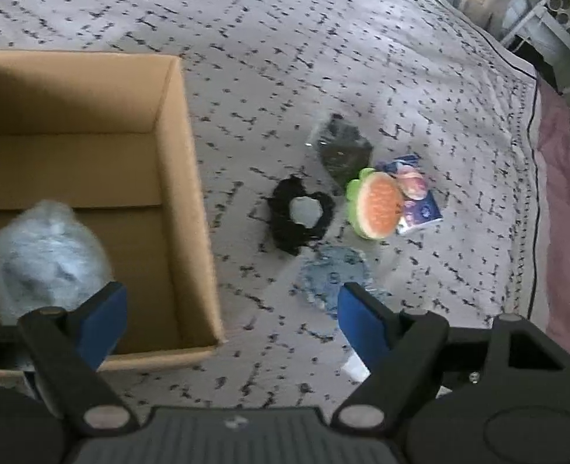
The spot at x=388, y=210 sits 371 mm from the camera.
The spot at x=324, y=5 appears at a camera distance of 529 mm.
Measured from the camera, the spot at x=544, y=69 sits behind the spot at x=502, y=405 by 1046 mm.
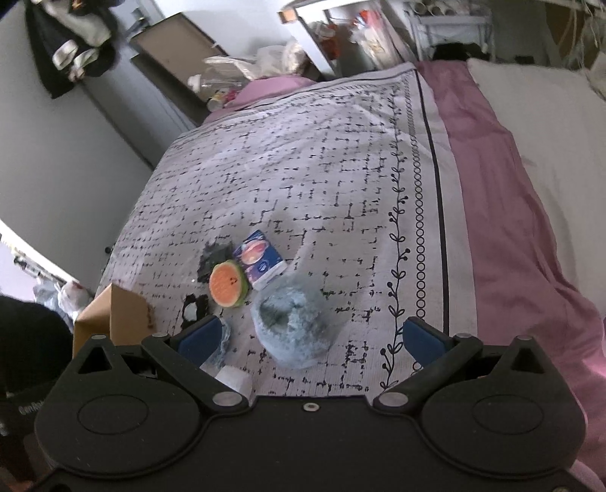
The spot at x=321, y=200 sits 403 mm from the camera.
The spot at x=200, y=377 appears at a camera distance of 63 mm.
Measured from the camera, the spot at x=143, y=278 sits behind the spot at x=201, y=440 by 459 mm.
